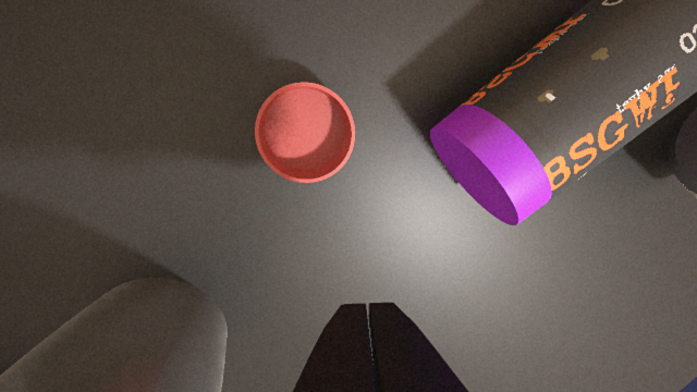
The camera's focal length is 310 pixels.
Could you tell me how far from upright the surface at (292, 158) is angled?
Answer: 90°
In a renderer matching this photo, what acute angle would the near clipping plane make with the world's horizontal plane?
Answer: 21°
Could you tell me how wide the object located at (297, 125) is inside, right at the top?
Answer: 1.5 inches
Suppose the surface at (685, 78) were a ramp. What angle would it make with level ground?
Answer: 12°
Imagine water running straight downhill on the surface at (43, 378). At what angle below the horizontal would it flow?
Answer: 87°
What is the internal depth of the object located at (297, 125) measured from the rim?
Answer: 0.6 inches
